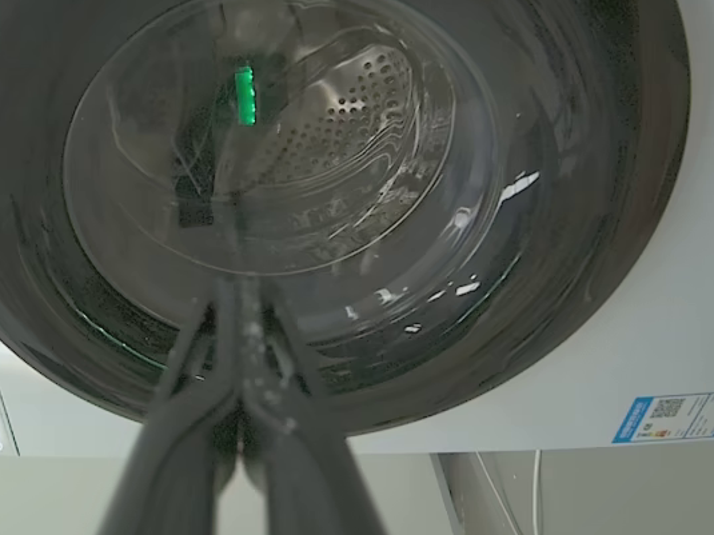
[request] 0.2 m — is the spot at pixel (148, 75) closer than that to the camera?
[reply] No.
[request] nearer the camera? the spot at pixel (107, 446) or the spot at pixel (68, 326)
[reply] The spot at pixel (68, 326).
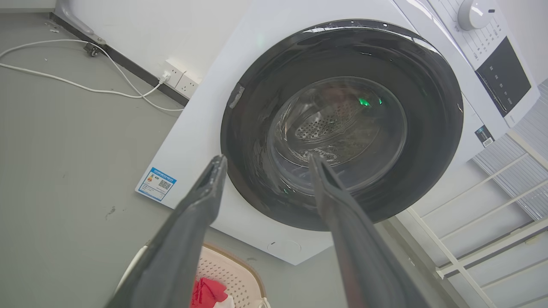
[request] 0.31 m — is the basket @ (231, 274) closer than that to the camera?
[reply] No.
[request] nearer the camera? the spot at pixel (65, 86) or the spot at pixel (486, 90)
[reply] The spot at pixel (486, 90).
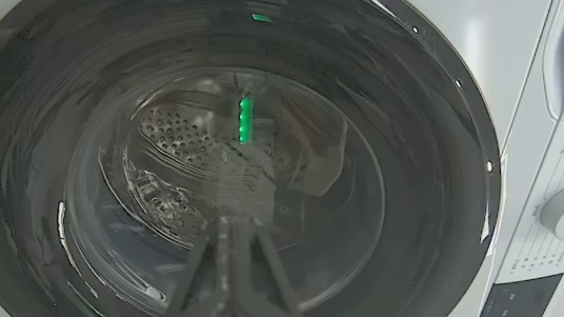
[request] 0.3 m — is the spot at pixel (414, 132) closer than that to the camera?
[reply] No.
